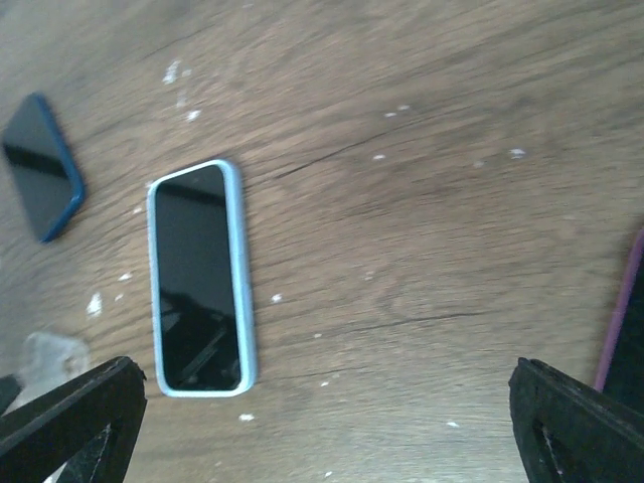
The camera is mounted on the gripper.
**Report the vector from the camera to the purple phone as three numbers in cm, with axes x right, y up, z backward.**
(12.2, -5.3, -15.7)

